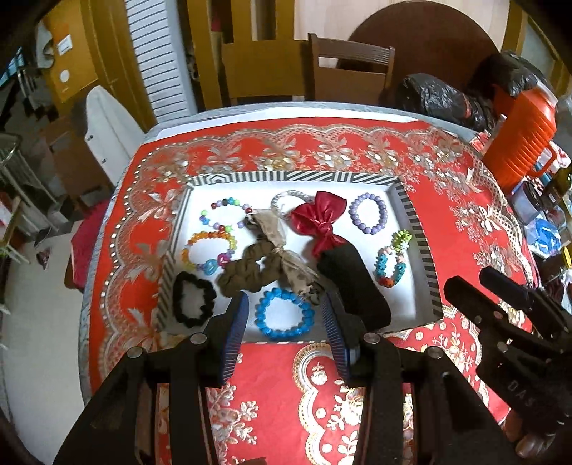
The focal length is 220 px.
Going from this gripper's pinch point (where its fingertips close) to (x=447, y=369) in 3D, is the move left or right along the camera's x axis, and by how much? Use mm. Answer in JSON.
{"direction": "right", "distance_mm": 59}

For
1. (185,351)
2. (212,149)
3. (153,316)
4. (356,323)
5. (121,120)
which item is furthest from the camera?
(121,120)

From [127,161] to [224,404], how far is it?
0.90 m

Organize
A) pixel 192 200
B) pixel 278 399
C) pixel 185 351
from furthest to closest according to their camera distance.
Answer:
1. pixel 192 200
2. pixel 278 399
3. pixel 185 351

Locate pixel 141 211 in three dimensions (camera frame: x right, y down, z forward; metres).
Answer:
(-0.254, -0.049, 0.322)

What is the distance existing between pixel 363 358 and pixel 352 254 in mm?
184

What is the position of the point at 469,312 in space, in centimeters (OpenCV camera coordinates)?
(11.4, 4.5, 9.6)

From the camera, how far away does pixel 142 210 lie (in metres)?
0.32

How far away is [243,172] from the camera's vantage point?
30.9cm

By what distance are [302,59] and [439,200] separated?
793mm

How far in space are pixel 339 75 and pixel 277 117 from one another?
1.671 feet

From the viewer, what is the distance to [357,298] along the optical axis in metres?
0.22

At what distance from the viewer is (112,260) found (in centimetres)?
27.3

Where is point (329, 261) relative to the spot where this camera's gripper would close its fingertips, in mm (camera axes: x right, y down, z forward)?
(48, -11, 112)

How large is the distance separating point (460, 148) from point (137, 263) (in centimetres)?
72.6

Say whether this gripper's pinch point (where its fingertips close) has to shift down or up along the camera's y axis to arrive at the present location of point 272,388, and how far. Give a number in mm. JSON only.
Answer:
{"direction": "down", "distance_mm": 128}

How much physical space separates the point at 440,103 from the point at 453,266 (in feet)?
2.45

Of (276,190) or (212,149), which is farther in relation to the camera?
(212,149)

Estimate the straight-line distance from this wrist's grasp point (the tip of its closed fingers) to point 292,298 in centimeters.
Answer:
12.3

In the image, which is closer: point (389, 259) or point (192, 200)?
point (389, 259)

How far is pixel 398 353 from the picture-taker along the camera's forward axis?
0.218ft

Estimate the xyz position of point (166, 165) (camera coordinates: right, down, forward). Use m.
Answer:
(-0.245, -0.153, 0.381)

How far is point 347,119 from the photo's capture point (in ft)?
1.54

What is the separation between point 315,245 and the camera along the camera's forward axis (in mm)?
267

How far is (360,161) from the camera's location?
0.39 meters

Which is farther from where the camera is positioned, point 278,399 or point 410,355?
point 278,399

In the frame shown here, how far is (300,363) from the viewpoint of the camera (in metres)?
0.22
